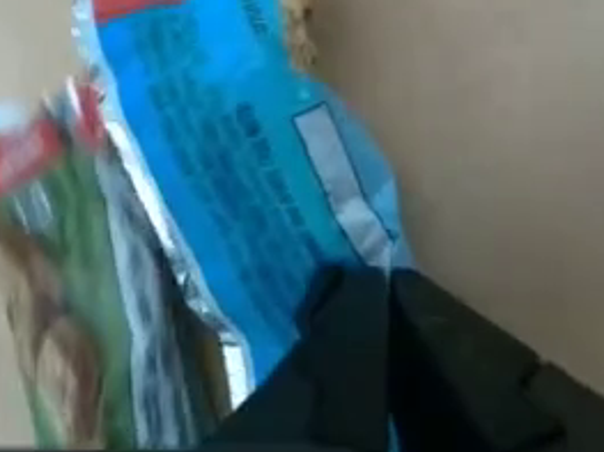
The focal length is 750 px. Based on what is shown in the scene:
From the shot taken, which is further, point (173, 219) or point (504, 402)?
point (173, 219)

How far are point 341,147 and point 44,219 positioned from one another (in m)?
0.052

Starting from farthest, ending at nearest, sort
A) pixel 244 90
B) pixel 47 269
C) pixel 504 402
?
1. pixel 47 269
2. pixel 244 90
3. pixel 504 402

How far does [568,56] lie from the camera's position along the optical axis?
9.8 centimetres

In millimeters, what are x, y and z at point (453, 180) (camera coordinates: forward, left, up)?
(108, -22, 7)

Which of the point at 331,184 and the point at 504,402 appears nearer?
the point at 504,402

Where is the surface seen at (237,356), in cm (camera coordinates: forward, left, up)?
(10.5, 0.9, -1.8)

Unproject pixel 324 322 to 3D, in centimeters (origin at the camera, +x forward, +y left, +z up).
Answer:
(8.6, -0.3, -1.1)

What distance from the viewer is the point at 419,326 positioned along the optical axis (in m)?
0.085

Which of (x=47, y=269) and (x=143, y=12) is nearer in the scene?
(x=143, y=12)

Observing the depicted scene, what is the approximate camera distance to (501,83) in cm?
10.3

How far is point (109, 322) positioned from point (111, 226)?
0.59 inches

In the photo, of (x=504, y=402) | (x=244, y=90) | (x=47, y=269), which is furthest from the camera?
(x=47, y=269)

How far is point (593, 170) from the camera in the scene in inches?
3.89

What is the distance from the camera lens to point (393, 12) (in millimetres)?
109

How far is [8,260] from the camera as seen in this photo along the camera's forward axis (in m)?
0.126

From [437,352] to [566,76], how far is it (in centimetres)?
4.4

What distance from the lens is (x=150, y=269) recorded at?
4.44 inches

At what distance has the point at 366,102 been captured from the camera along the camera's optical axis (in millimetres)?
113

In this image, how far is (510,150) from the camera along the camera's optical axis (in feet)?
0.340

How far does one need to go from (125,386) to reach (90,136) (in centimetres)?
3.9

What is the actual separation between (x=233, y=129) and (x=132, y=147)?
15 mm

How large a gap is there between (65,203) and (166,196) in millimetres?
25
